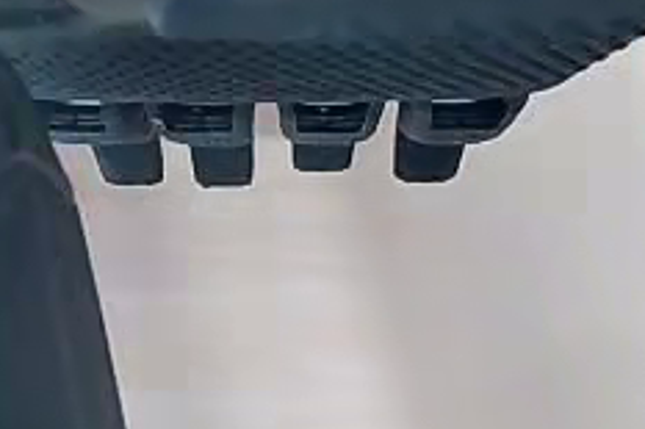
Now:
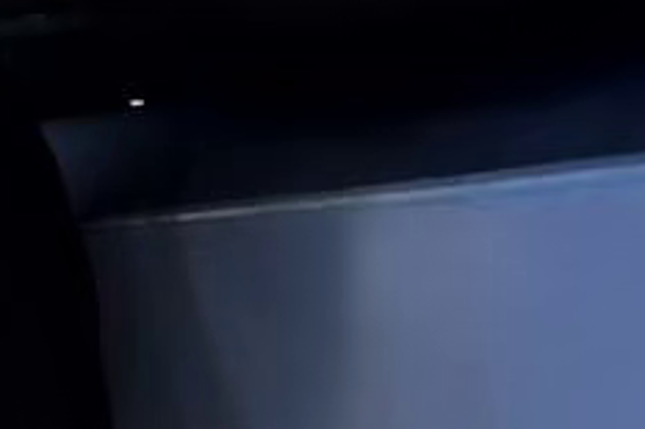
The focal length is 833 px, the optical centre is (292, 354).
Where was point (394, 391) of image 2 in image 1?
out of view
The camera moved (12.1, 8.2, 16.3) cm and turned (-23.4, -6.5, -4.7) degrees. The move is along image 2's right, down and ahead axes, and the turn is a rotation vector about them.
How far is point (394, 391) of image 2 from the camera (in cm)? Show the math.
In image 1: out of view, so can't triangulate
Estimated depth ≈ 6.3 cm
